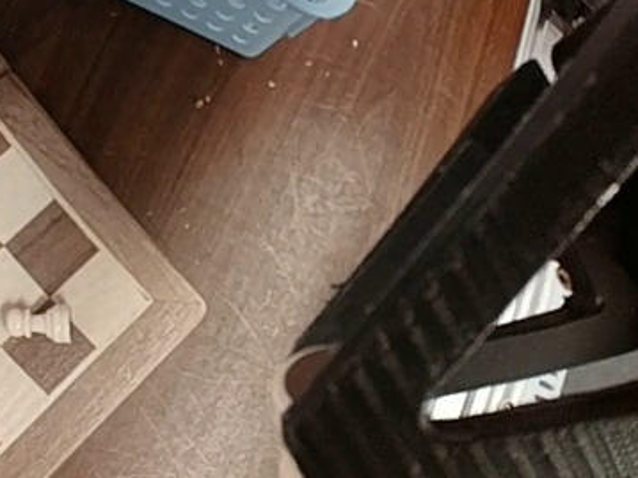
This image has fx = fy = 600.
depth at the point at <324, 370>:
64 mm.
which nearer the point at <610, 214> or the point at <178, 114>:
The point at <610, 214>.
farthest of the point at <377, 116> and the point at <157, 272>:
The point at <377, 116>.
